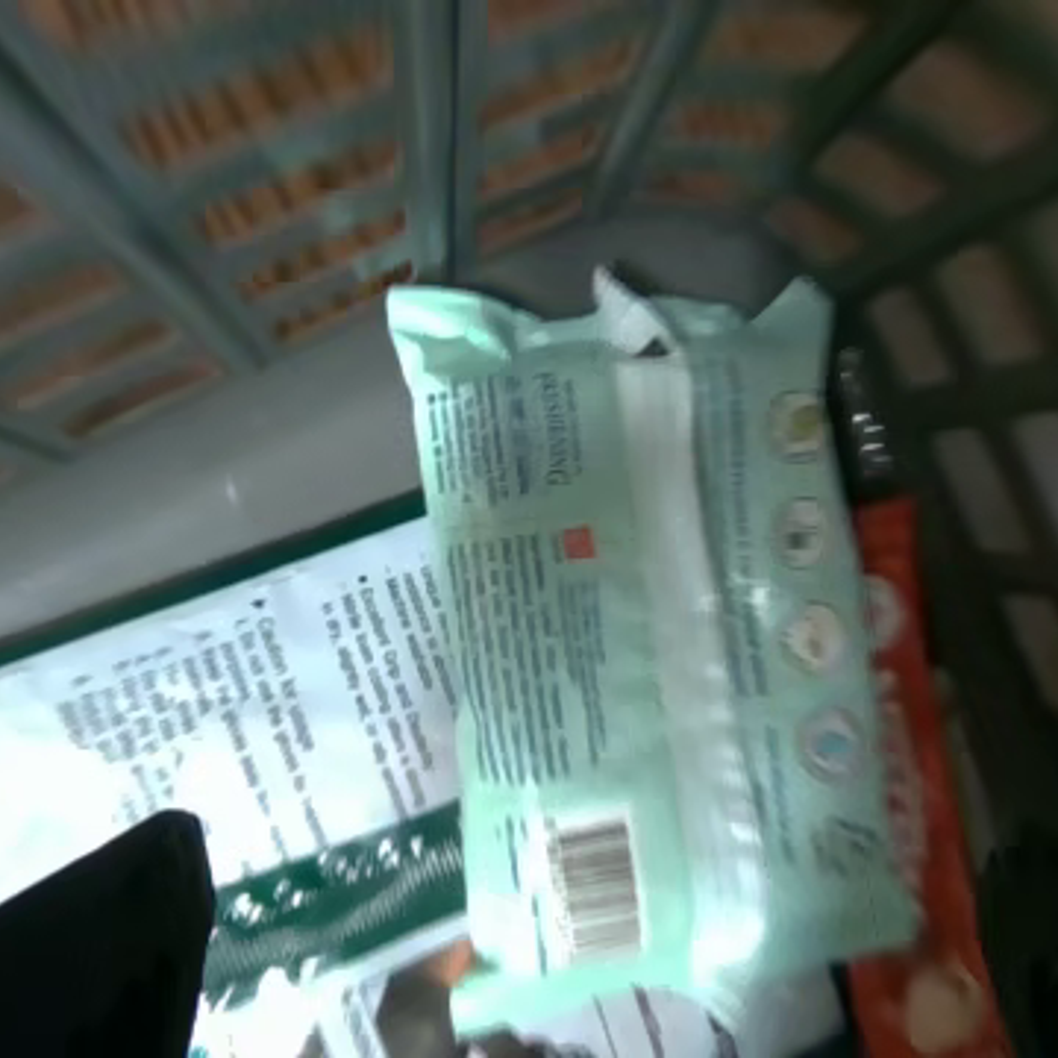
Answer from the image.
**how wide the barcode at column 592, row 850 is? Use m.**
0.013 m

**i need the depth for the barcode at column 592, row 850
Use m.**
0.160 m

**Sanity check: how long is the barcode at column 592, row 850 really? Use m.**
0.023 m

